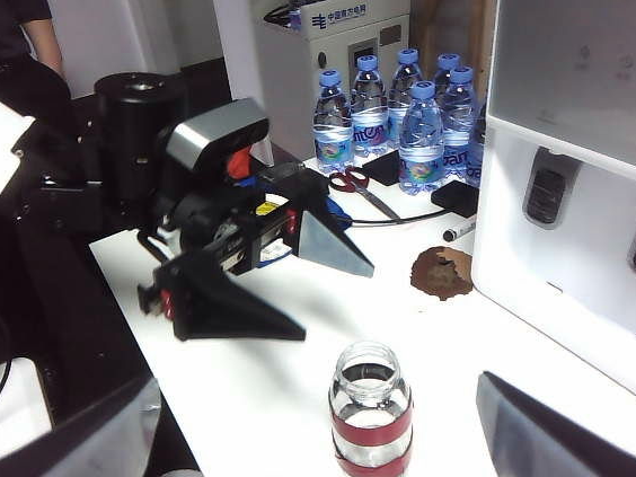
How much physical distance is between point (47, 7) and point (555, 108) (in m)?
1.233

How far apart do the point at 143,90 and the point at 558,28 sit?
0.313 metres

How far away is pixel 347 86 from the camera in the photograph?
223.2cm

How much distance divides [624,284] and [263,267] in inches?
16.60

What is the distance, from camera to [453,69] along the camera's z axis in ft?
2.651

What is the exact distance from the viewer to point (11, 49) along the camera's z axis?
1113 mm

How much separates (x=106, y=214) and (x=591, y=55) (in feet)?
1.248

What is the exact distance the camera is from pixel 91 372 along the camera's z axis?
66.12 inches

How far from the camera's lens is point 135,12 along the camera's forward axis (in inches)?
150.81

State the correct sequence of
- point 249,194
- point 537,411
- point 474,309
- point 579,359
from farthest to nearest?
point 474,309 → point 579,359 → point 249,194 → point 537,411

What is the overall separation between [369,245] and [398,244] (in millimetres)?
41

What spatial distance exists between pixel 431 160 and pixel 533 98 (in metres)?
0.357

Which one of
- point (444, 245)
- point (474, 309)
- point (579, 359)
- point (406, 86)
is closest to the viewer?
point (579, 359)

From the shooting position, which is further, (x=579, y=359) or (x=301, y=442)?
(x=579, y=359)

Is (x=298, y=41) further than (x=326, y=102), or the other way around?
(x=298, y=41)

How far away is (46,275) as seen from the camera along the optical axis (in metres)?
2.125

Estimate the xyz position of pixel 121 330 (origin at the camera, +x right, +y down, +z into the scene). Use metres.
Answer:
(-0.707, 0.332, 1.827)

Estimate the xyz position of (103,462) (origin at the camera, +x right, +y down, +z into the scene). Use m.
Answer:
(-0.035, 0.037, 0.084)

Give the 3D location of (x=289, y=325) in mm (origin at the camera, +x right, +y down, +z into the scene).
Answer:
(-16, 49, 288)

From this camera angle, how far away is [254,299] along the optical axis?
293mm

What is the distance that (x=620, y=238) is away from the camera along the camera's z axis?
0.490m

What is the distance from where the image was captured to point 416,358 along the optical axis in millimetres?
550

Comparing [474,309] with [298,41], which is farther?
[298,41]
